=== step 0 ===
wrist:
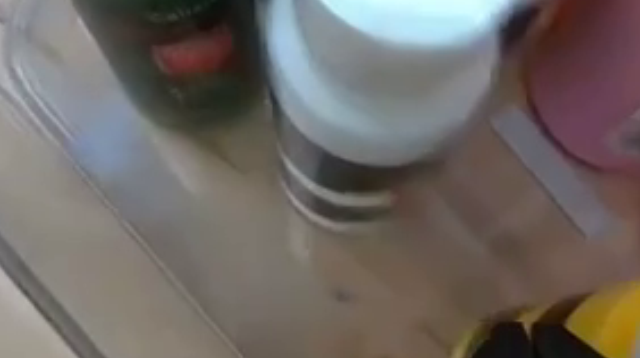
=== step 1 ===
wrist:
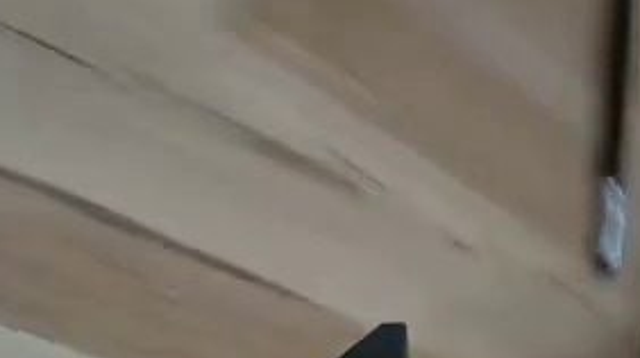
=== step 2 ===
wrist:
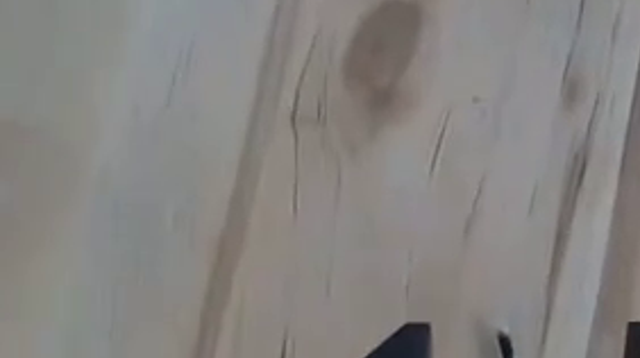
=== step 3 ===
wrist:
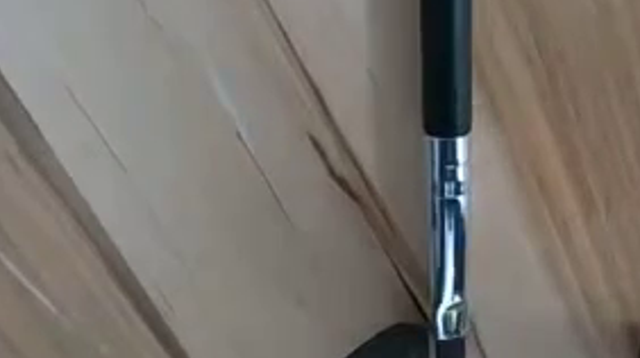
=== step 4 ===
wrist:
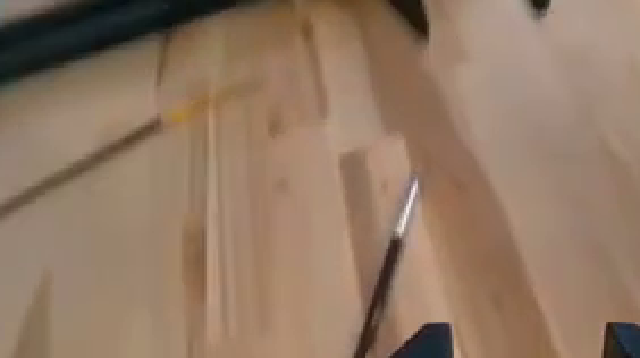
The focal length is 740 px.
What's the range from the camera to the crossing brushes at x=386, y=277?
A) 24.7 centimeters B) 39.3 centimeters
B
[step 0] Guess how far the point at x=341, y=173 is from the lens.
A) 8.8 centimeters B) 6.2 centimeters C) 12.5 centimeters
C
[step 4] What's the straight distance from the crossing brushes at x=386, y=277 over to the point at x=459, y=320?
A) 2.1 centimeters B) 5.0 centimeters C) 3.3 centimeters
B
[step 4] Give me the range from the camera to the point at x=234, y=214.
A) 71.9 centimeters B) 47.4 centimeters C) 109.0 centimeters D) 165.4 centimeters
B
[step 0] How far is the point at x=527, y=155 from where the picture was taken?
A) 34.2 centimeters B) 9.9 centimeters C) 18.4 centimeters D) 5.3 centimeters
C
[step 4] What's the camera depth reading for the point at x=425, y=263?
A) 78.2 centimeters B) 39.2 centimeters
B
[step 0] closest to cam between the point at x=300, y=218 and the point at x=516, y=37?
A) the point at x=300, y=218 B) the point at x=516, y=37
B
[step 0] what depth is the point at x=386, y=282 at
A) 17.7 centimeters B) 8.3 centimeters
A
